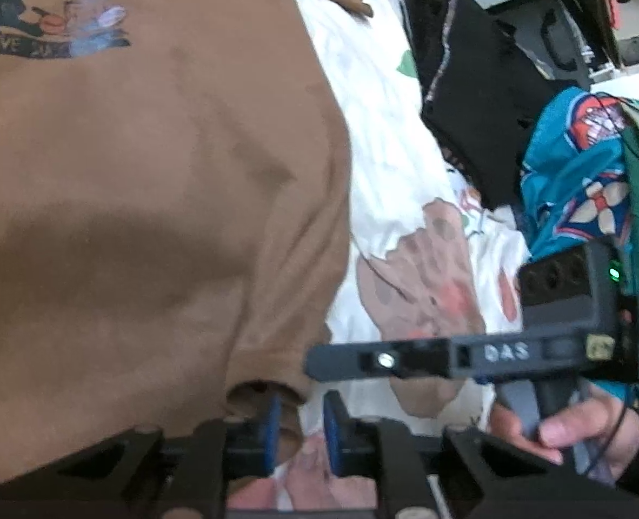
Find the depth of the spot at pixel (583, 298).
approx. 19.4cm

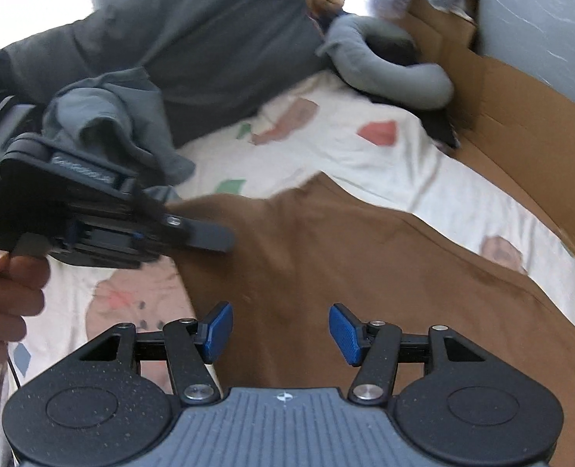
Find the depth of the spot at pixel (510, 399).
approx. 4.3cm

